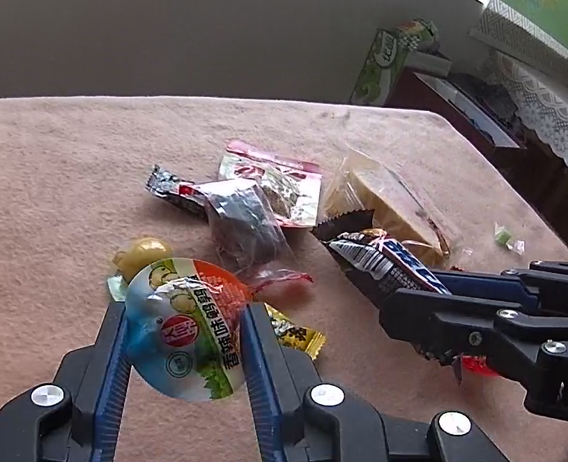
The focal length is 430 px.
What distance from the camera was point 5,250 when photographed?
0.19 m

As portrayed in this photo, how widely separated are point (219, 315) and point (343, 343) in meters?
0.13

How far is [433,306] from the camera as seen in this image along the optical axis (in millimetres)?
143

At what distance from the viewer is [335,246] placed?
0.16 m

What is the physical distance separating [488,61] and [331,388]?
1.44m

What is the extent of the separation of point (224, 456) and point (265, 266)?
10.8cm

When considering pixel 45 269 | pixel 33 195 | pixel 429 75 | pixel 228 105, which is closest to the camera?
pixel 45 269

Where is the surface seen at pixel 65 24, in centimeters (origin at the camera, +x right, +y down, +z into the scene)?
(-37.2, -36.9, 62.3)

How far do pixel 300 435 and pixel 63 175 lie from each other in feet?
0.77

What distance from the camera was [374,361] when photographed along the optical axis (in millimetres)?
230

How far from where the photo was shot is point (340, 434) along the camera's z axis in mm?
73

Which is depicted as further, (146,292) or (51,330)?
(51,330)

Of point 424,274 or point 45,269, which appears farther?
point 45,269

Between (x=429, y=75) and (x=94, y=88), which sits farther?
(x=429, y=75)

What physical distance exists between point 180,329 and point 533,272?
0.15m

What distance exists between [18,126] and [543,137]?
1.34 m

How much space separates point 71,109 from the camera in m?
0.30

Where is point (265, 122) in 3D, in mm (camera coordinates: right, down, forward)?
(-16, -99, 385)

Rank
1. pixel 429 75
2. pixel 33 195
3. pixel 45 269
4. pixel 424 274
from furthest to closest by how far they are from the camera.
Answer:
pixel 429 75, pixel 33 195, pixel 45 269, pixel 424 274

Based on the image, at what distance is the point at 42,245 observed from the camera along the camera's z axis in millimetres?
203

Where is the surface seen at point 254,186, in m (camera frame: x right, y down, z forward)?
(-0.017, -0.026, 0.249)

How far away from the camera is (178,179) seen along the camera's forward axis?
27.3cm

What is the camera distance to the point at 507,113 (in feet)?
3.58
